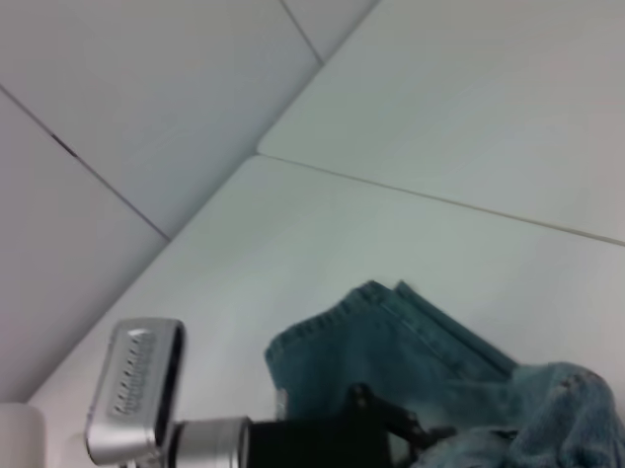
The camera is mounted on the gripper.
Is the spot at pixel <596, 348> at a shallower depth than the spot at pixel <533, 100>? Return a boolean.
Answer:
True
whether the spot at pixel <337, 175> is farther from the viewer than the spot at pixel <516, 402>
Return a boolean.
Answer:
True
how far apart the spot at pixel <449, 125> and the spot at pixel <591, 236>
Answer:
Around 256 mm, point to point.
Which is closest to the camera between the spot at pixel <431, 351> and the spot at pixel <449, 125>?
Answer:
Going with the spot at pixel <431, 351>.
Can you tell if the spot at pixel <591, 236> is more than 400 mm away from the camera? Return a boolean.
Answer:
True
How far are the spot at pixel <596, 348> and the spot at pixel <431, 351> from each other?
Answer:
The distance is about 129 mm.
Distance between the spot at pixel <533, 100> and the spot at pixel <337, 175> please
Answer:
Close to 254 mm.
